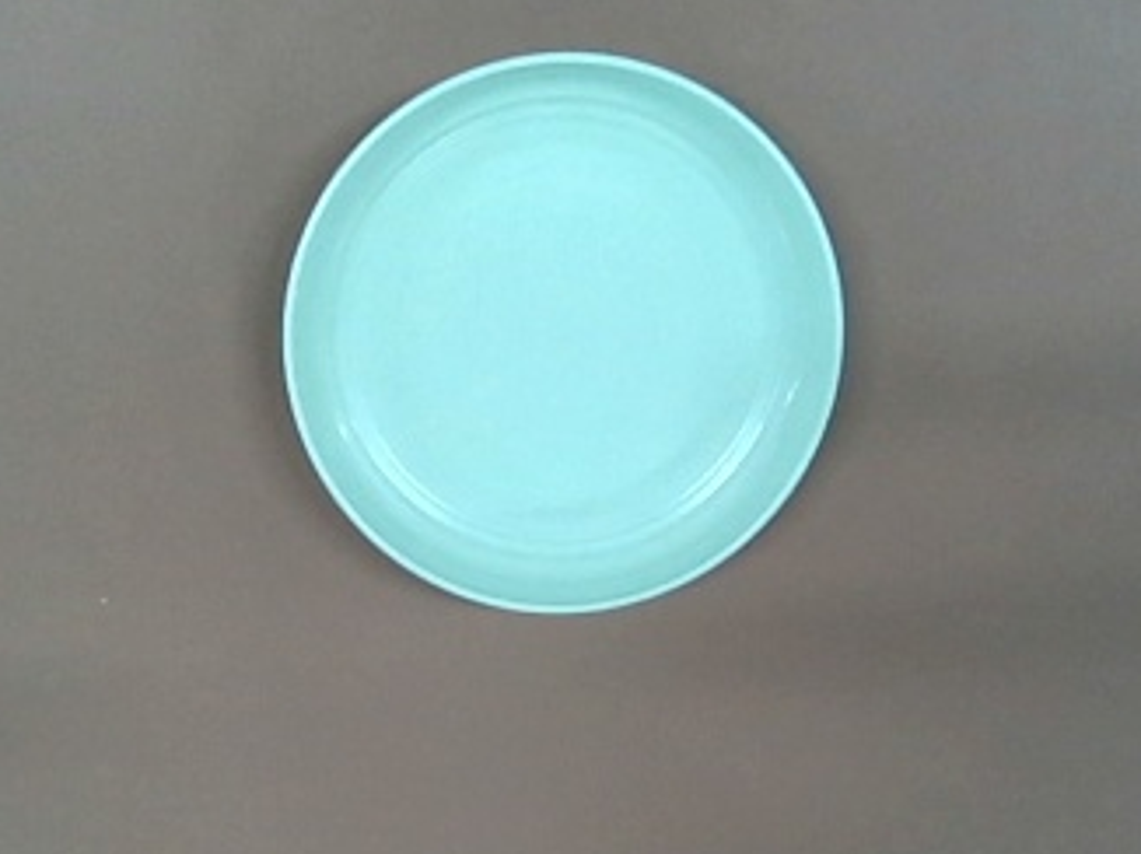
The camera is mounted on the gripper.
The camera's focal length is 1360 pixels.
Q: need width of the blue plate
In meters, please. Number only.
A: 0.198
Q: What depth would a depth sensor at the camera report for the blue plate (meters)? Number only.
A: 0.494
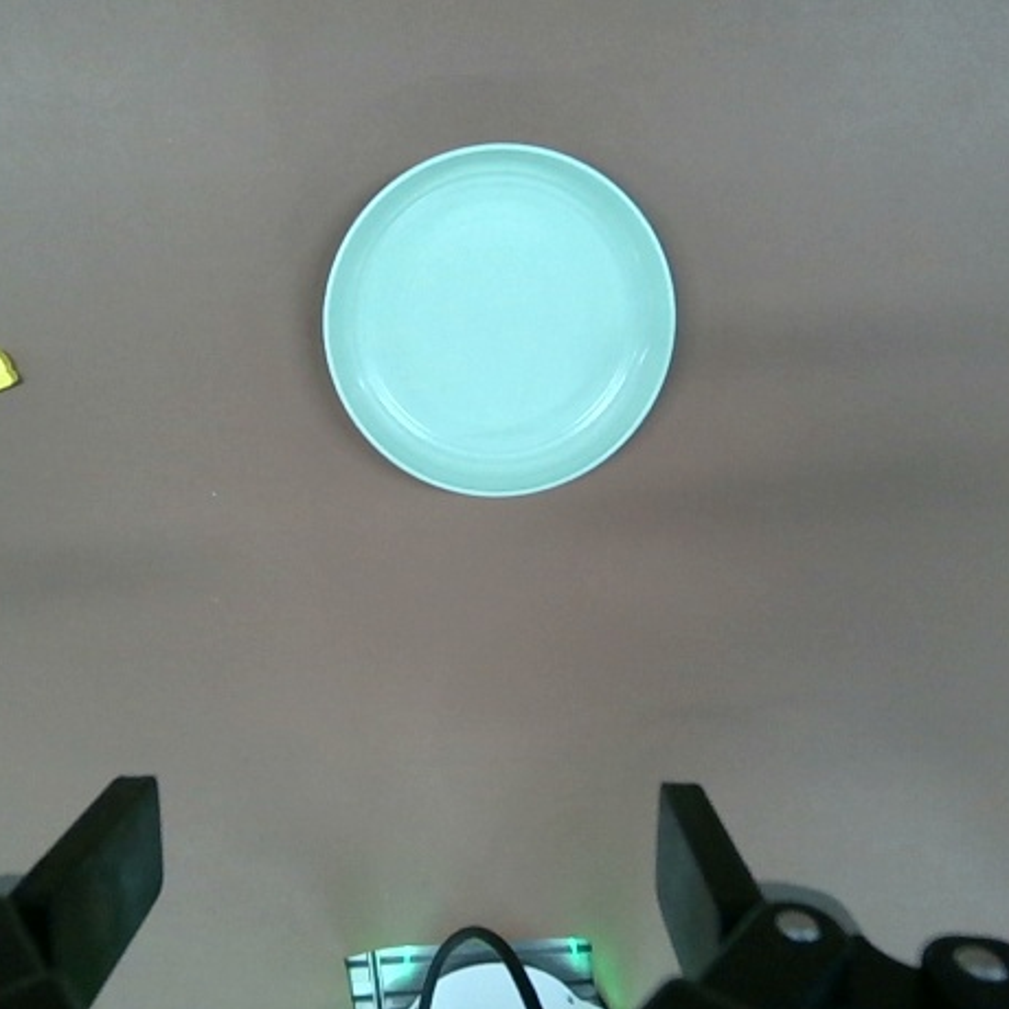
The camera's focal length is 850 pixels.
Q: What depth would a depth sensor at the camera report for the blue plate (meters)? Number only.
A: 0.493
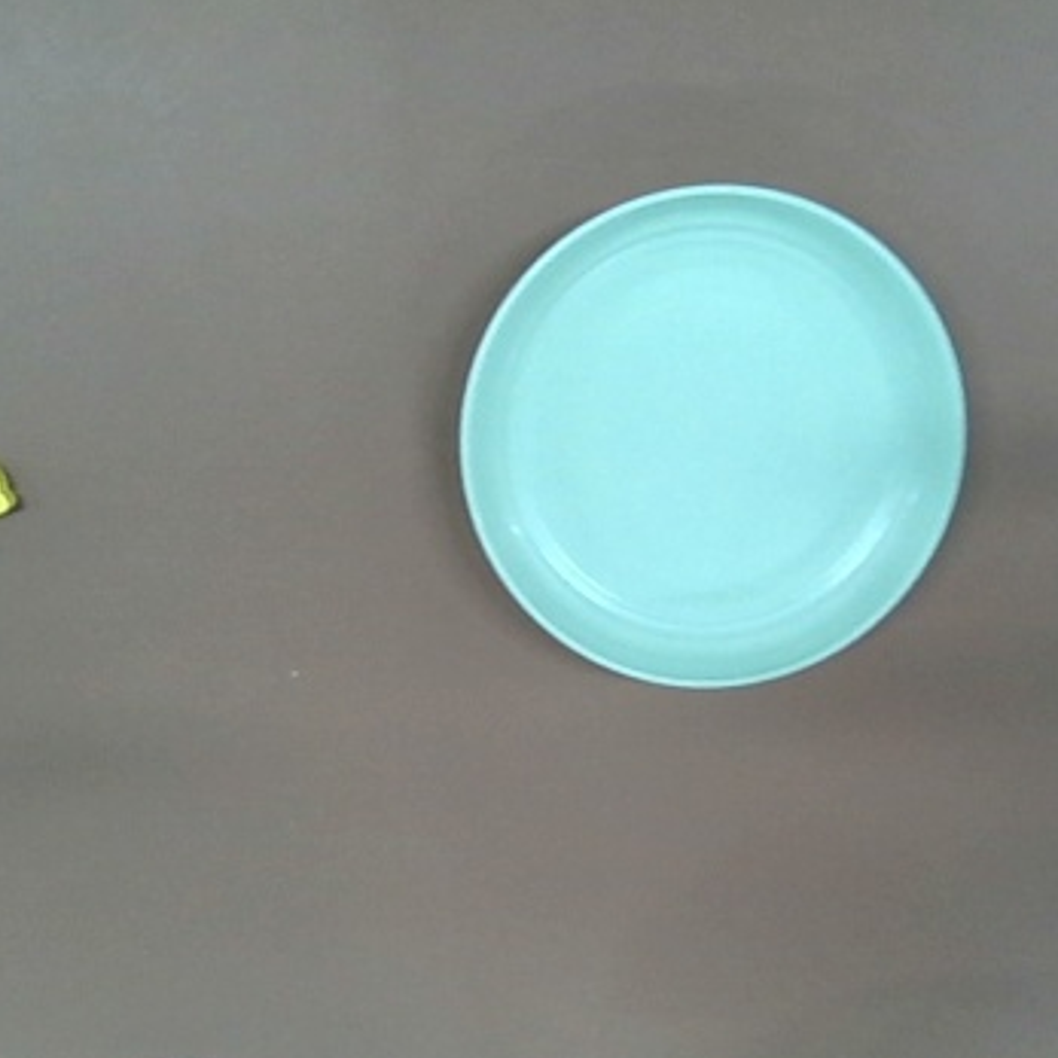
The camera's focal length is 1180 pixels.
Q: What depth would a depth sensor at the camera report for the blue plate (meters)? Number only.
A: 0.477
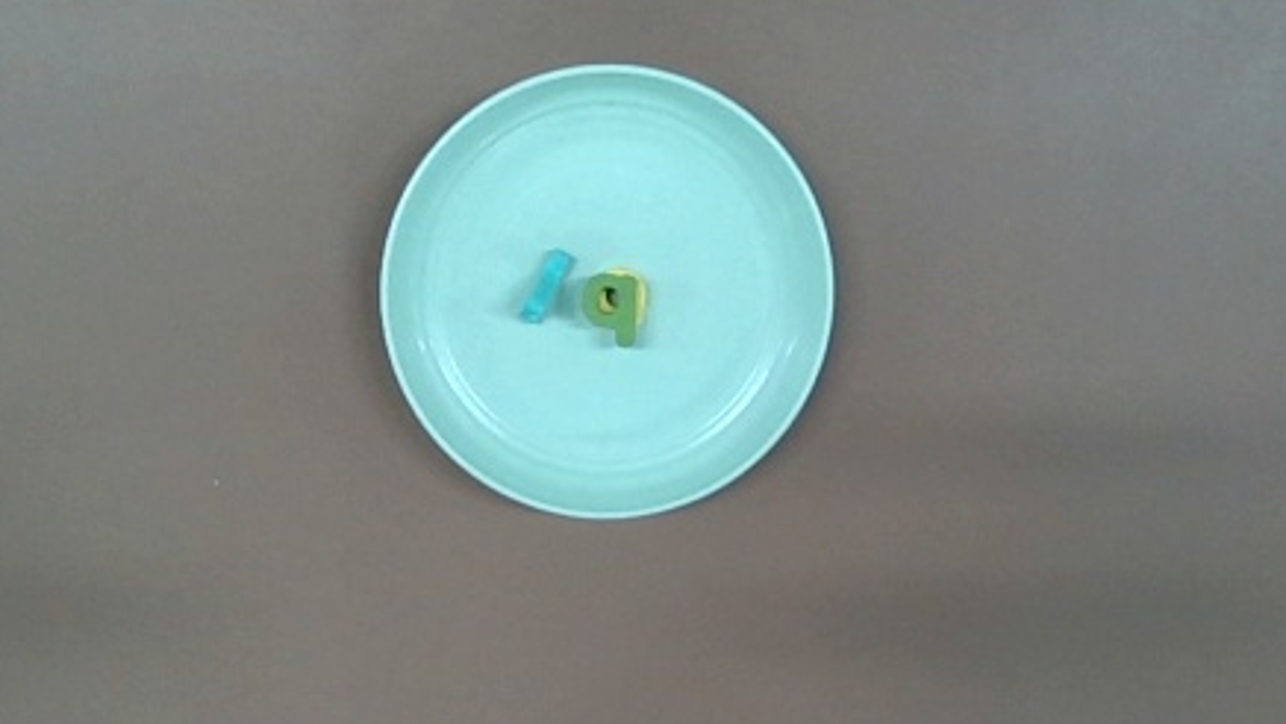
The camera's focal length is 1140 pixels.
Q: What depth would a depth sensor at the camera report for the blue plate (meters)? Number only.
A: 0.502
